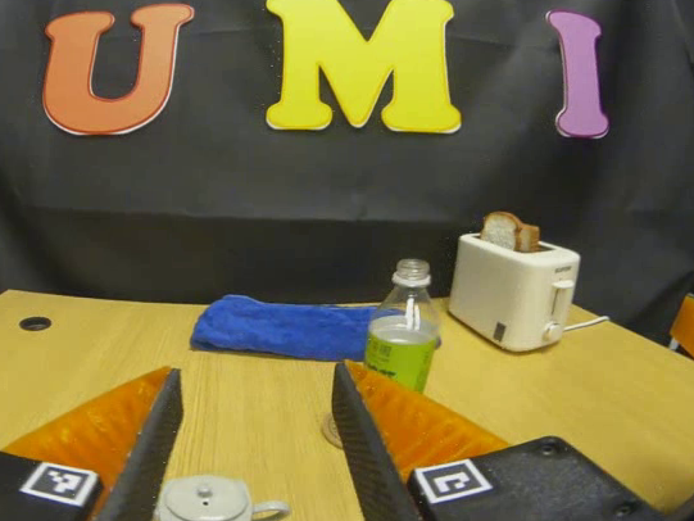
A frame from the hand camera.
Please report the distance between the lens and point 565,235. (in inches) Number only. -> 29.8
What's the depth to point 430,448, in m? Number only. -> 0.095
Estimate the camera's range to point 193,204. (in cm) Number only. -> 63.7
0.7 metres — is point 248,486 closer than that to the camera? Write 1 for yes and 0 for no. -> 1
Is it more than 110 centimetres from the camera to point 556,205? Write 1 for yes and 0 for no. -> 0
